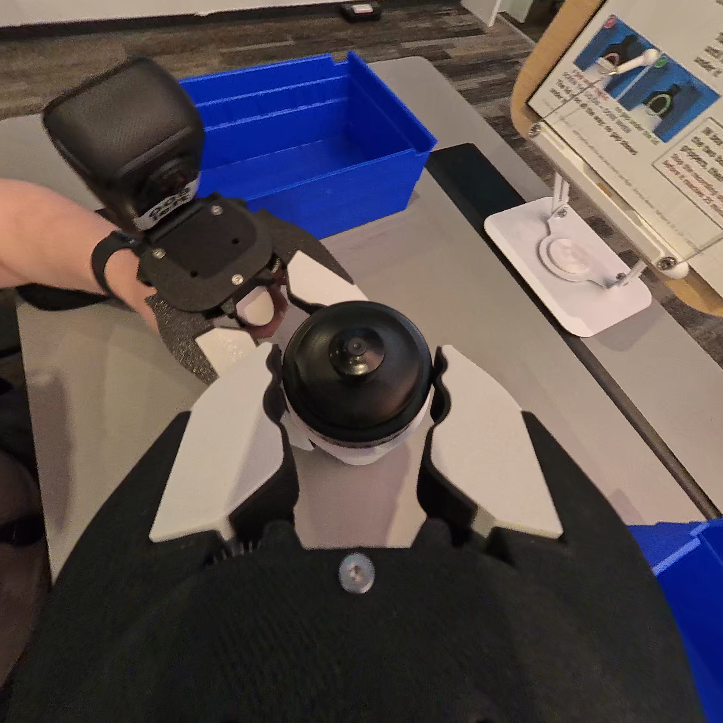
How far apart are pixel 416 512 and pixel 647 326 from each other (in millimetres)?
411

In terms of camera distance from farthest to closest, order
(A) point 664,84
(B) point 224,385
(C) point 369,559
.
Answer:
(A) point 664,84 > (B) point 224,385 > (C) point 369,559

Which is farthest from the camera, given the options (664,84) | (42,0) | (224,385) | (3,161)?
(42,0)

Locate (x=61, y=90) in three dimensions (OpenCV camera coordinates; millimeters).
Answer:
(-1553, -1405, 1571)

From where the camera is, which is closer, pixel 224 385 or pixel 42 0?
pixel 224 385

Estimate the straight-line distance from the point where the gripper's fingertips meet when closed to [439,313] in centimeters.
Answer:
27.3

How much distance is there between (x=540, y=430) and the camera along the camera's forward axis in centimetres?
8.4

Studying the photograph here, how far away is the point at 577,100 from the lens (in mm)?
304

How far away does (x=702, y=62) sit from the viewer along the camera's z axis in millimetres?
241

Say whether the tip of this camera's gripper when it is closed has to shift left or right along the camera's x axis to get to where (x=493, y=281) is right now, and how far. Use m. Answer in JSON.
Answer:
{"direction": "right", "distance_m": 0.185}

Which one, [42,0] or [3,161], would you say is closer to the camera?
[3,161]

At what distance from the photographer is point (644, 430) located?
0.357 metres

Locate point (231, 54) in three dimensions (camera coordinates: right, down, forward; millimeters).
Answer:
(-798, -1883, 1860)

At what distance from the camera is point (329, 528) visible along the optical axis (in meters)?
0.285

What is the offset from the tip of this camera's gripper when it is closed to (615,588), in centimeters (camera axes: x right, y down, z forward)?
(4.5, 4.5, -9.3)

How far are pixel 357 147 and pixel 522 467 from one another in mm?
566

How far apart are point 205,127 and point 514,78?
270.9 centimetres

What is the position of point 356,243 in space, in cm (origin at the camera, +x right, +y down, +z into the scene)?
(-0.8, -16.4, 42.2)

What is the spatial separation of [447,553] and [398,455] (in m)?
0.273

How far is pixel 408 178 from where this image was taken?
39.5cm

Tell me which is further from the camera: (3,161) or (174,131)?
(3,161)

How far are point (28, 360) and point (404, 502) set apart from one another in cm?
41.6

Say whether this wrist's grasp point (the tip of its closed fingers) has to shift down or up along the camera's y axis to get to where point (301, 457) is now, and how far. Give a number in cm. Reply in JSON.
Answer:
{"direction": "down", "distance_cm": 10.4}

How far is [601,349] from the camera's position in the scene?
0.395 m

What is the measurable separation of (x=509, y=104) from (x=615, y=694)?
2.749 meters

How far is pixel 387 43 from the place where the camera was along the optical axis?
6.965 feet

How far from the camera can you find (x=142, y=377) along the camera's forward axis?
1.058 feet
